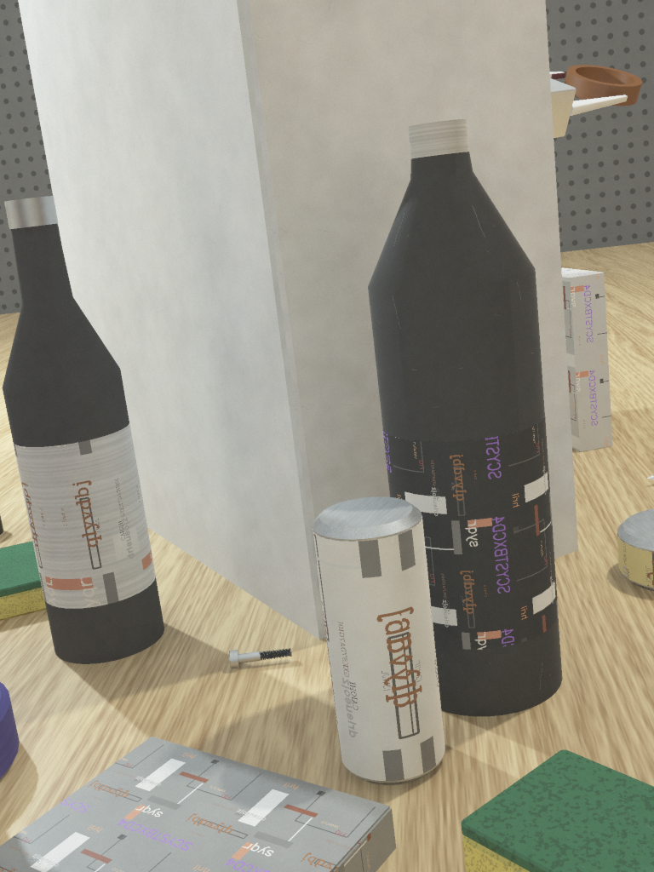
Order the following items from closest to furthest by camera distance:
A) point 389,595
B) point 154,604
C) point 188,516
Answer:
point 389,595 < point 154,604 < point 188,516

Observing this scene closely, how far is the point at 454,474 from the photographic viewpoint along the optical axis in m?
0.508

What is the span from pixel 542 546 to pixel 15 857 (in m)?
0.296

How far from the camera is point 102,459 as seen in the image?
2.084 feet

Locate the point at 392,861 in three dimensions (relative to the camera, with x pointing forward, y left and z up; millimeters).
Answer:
(434, -28, -185)

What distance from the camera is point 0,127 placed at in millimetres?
3231

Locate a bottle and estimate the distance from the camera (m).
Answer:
(469, 427), 0.500 m

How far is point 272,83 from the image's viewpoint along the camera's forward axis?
1.872 feet

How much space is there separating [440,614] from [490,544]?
49 millimetres

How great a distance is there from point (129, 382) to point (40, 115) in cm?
27.5

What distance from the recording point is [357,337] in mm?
625

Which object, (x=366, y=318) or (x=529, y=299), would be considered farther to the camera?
(x=366, y=318)

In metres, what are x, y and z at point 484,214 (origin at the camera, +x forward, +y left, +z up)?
(0.497, -0.078, 0.111)

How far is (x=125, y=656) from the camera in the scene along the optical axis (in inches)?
26.12

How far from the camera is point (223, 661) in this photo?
2.104ft

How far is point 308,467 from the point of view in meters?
0.622

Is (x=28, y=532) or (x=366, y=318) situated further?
(x=28, y=532)

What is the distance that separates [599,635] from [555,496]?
14.1cm
